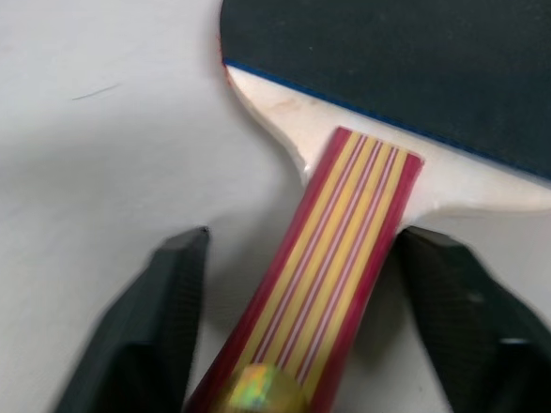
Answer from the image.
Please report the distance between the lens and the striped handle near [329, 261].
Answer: 3.5 inches
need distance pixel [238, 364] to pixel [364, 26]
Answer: 4.7 inches
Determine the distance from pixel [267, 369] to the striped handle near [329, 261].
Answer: 1.1 inches
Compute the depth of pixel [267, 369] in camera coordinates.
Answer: 2.9 inches
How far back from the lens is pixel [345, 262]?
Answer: 3.5 inches
